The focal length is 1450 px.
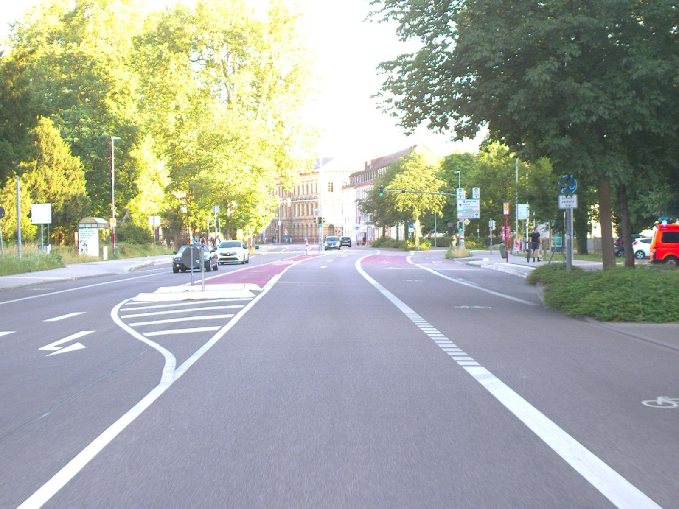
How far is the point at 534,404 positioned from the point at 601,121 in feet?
52.1

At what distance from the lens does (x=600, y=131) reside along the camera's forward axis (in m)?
29.8

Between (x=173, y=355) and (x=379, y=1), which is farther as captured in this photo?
(x=379, y=1)

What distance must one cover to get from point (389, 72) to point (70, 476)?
23443mm

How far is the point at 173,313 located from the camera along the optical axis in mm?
27889

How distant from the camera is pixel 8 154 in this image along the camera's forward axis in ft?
144

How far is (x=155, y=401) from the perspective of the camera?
13.2 metres

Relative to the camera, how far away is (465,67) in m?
32.4

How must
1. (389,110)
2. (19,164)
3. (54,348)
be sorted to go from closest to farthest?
(54,348) < (389,110) < (19,164)

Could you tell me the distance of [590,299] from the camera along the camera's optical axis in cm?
2759

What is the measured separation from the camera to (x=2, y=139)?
4272cm

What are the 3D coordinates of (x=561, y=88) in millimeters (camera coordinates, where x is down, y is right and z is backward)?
(-3398, 4592, -30032)

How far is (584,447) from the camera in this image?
10.6 metres

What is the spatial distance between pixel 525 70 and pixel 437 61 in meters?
1.85

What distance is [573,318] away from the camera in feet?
88.9

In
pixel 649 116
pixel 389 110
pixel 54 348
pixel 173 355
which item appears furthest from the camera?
pixel 389 110

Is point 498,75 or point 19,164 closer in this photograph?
point 498,75

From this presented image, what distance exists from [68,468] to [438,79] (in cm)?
2197

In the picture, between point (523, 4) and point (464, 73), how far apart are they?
12.0ft

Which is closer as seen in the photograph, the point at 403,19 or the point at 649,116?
the point at 649,116

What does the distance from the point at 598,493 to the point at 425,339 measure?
12438 millimetres

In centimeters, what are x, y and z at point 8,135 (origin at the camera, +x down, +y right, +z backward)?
(-350, -976, -4281)

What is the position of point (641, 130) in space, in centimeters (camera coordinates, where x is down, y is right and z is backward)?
(-241, 591, -2850)
